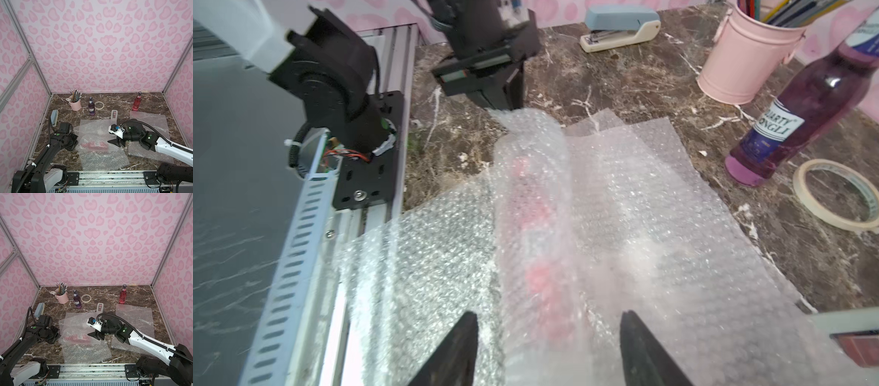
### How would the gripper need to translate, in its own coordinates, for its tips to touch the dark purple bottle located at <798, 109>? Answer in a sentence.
Expressed in the hand's own frame, the displacement to the dark purple bottle located at <798, 109> is 23.9 centimeters to the right, 3.6 centimeters up and 18.4 centimeters forward.

